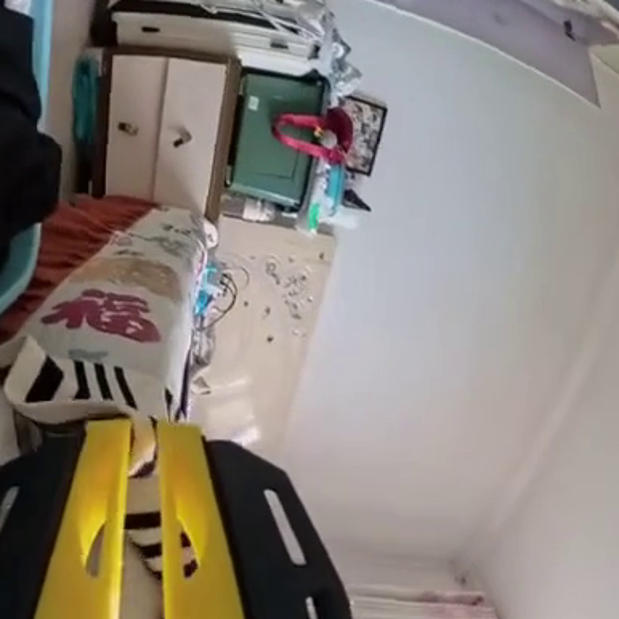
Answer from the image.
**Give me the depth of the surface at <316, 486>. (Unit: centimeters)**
344 cm

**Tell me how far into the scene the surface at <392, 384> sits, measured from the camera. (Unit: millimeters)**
3292 mm

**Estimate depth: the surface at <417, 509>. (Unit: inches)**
147 in

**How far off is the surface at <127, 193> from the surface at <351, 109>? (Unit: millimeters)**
1521 mm

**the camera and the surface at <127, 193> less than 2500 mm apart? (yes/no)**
yes

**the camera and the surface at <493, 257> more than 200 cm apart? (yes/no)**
yes

